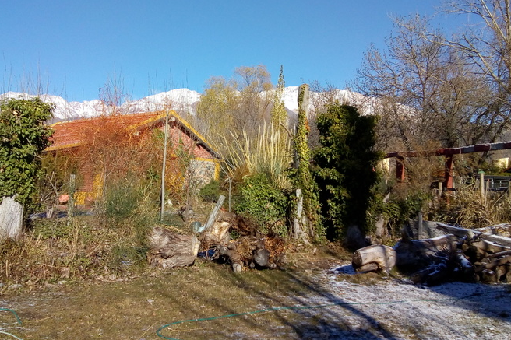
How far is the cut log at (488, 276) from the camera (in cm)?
694.1
